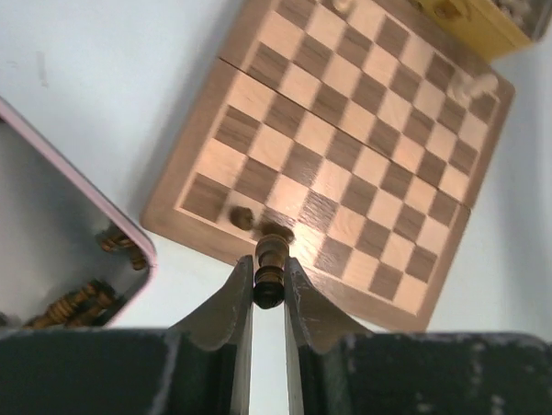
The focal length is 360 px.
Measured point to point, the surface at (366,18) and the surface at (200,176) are 0.20m apart.
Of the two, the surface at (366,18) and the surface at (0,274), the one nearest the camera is the surface at (0,274).
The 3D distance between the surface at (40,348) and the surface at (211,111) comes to 0.26m.
